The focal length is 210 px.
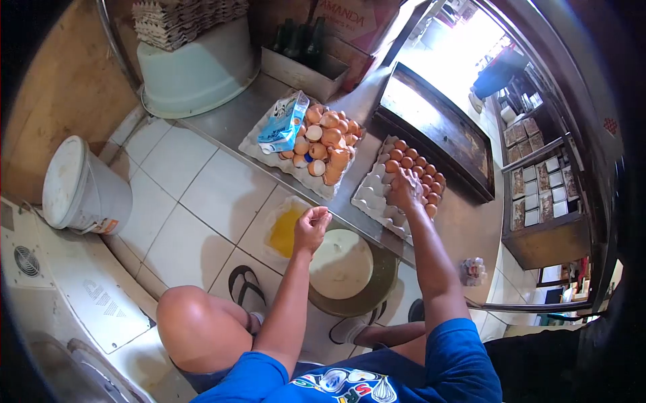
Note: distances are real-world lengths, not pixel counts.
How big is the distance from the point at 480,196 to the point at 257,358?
101.0cm

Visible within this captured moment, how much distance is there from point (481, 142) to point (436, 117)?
38.6cm

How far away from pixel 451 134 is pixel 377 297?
80.7 cm

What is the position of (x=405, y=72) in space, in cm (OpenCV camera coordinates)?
(47.4, -70.0, 83.1)

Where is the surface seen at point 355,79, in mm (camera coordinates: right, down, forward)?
(149, -461, 636)

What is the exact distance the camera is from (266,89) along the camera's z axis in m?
0.729

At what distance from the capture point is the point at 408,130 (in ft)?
2.245

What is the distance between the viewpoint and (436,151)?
0.704m

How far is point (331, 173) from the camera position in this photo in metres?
0.540

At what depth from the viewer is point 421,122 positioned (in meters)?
0.755

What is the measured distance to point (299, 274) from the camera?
41.7 centimetres

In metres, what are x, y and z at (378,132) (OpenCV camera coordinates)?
(0.249, -0.284, 0.738)

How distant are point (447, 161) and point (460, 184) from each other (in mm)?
124

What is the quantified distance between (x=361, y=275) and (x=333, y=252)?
13.7 centimetres

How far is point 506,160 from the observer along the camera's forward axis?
1326mm

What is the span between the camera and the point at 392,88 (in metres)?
0.766

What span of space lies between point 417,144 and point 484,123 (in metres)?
1.615

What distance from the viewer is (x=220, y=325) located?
0.267 m
